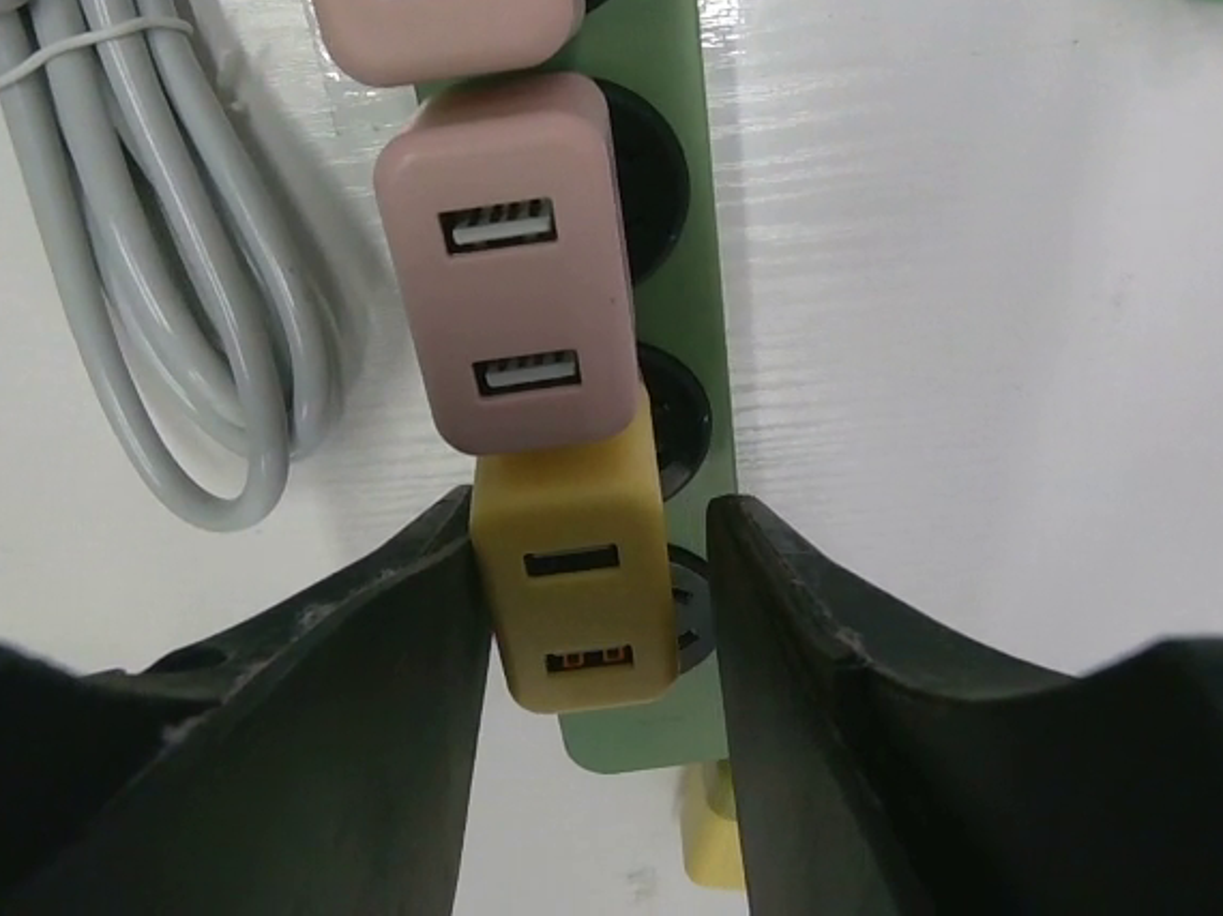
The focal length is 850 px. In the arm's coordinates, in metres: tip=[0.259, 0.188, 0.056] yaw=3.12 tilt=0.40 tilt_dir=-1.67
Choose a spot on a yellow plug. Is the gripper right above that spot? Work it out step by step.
Yellow plug: pixel (569, 528)
Going straight down, the gripper lands at: (604, 499)
Offset right in the image ≈ -0.005 m
Offset up in the image ≈ 0.018 m, ignoring height (the point only appears below the landing spot because of the viewpoint)
Image right, in the arm's axes = (cos(yaw), sin(yaw)) = (cos(3.12), sin(3.12)) = (-1.000, 0.022)
Image up, in the arm's axes = (-sin(yaw), cos(yaw)) = (-0.022, -1.000)
Move = offset right × image right + offset up × image up = -0.005 × (-1.000, 0.022) + 0.018 × (-0.022, -1.000) = (0.005, -0.018) m
New position = tip + move = (0.259, 0.188) + (0.005, -0.018) = (0.264, 0.170) m
Distance to move = √(0.005² + (-0.018)²) = 0.019 m
Lined up (within 0.02 m)? 0.019 < 0.02, so yes
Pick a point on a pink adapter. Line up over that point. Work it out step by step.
Pink adapter: pixel (498, 196)
Going straight down, the gripper lands at: (604, 499)
Offset right in the image ≈ -0.012 m
Offset up in the image ≈ 0.063 m
Image right, in the arm's axes = (cos(yaw), sin(yaw)) = (cos(3.12), sin(3.12)) = (-1.000, 0.022)
Image up, in the arm's axes = (-sin(yaw), cos(yaw)) = (-0.022, -1.000)
Move = offset right × image right + offset up × image up = -0.012 × (-1.000, 0.022) + 0.063 × (-0.022, -1.000) = (0.011, -0.063) m
New position = tip + move = (0.259, 0.188) + (0.011, -0.063) = (0.270, 0.125) m
Distance to move = √(0.011² + (-0.063)²) = 0.064 m
Lined up before the move (within 0.02 m)? 0.064 ≥ 0.02, so no
